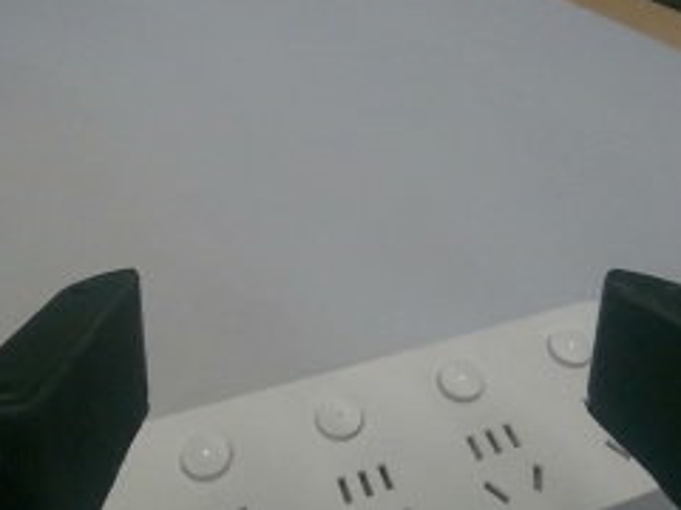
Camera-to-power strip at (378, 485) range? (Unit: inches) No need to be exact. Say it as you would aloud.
Seven inches.
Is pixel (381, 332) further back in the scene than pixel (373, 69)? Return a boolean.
False
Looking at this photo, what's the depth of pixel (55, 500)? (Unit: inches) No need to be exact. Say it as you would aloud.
Three inches.
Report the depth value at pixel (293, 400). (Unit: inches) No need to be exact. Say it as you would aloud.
Eight inches.
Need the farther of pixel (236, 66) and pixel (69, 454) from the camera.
Pixel (236, 66).
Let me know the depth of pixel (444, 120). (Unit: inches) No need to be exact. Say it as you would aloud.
Fourteen inches.
